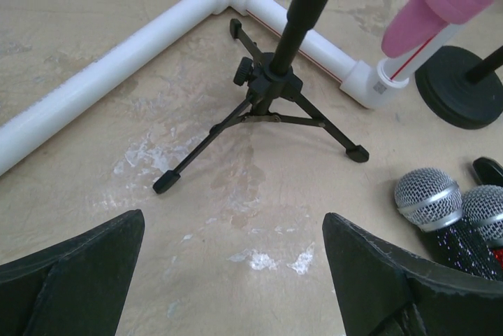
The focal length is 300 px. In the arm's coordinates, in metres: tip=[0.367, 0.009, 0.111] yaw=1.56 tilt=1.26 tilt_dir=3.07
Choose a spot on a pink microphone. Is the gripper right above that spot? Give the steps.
Pink microphone: pixel (425, 15)
Spot straight below the gripper: (215, 250)
Error right in the image ≈ 0.087 m
Error up in the image ≈ 0.093 m
Image right, in the arm's axes = (cos(yaw), sin(yaw)) = (cos(1.56), sin(1.56)) = (0.011, 1.000)
Image up, in the arm's axes = (-sin(yaw), cos(yaw)) = (-1.000, 0.011)
Move = error right · image right + error up · image up = 0.087 · (0.011, 1.000) + 0.093 · (-1.000, 0.011) = (-0.092, 0.088) m
Goal = tip + move = (0.367, 0.009) + (-0.092, 0.088) = (0.275, 0.097) m
Length of the move = √((-0.092)² + 0.088²) = 0.127 m
Lined up (within 0.02 m)? 0.127 ≥ 0.02, so no
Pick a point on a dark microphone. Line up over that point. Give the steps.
Dark microphone: pixel (427, 196)
Spot straight below the gripper: (215, 250)
Error right in the image ≈ 0.168 m
Error up in the image ≈ 0.041 m
Image right, in the arm's axes = (cos(yaw), sin(yaw)) = (cos(1.56), sin(1.56)) = (0.011, 1.000)
Image up, in the arm's axes = (-sin(yaw), cos(yaw)) = (-1.000, 0.011)
Move = error right · image right + error up · image up = 0.168 · (0.011, 1.000) + 0.041 · (-1.000, 0.011) = (-0.039, 0.168) m
Goal = tip + move = (0.367, 0.009) + (-0.039, 0.168) = (0.328, 0.177) m
Length of the move = √((-0.039)² + 0.168²) = 0.172 m
Lined up already (within 0.02 m)? 0.172 ≥ 0.02, so no
